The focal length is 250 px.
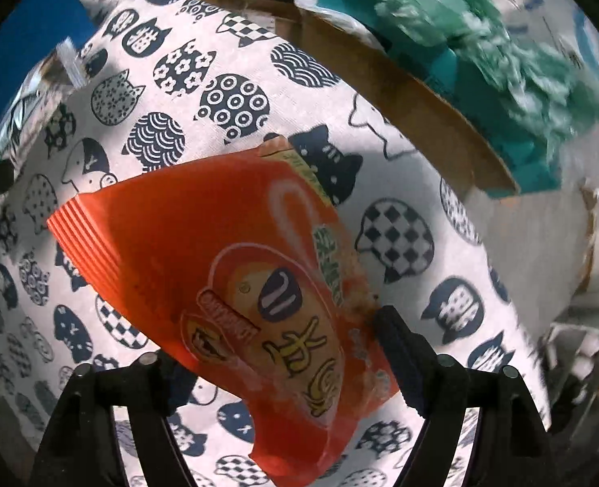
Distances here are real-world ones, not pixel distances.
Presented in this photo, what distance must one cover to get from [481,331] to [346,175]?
114 millimetres

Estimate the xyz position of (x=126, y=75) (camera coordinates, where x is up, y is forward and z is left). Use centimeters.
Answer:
(10.7, 10.2, 10.9)

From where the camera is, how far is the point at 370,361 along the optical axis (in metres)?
0.095

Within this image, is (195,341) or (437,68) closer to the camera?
(195,341)

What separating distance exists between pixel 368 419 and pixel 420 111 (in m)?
0.298

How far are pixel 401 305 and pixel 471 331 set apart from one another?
0.048 meters

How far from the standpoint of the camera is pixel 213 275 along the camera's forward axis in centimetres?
6.5

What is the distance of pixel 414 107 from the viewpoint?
0.763 ft

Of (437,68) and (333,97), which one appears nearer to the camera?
(333,97)

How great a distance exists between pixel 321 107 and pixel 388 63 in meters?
0.175

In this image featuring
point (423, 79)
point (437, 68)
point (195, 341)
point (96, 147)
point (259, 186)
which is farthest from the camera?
point (423, 79)

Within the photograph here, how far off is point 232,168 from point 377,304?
0.276ft

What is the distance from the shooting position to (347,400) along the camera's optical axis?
0.276 feet

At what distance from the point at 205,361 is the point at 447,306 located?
0.374 ft

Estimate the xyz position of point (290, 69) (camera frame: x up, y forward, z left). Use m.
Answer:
(0.088, 0.104, 0.004)

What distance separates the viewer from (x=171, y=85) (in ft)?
0.353

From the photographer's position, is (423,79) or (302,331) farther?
(423,79)

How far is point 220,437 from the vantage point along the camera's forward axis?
11.4cm

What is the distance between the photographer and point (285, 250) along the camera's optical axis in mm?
80

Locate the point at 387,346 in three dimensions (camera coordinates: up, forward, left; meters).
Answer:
(-0.042, 0.090, -0.036)

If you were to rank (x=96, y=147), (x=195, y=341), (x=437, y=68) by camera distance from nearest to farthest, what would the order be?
(x=195, y=341) < (x=96, y=147) < (x=437, y=68)

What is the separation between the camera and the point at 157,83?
10.7 centimetres

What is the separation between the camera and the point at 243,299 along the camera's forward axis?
68 mm
